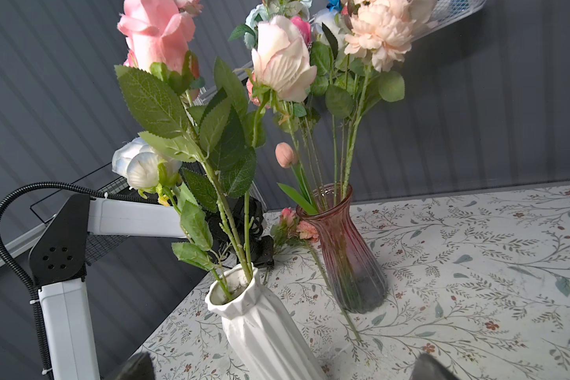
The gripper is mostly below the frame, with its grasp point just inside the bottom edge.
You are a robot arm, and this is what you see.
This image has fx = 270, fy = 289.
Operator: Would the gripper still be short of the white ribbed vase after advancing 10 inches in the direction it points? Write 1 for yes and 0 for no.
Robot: 0
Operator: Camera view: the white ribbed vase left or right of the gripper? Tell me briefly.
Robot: For the white ribbed vase, it's left.
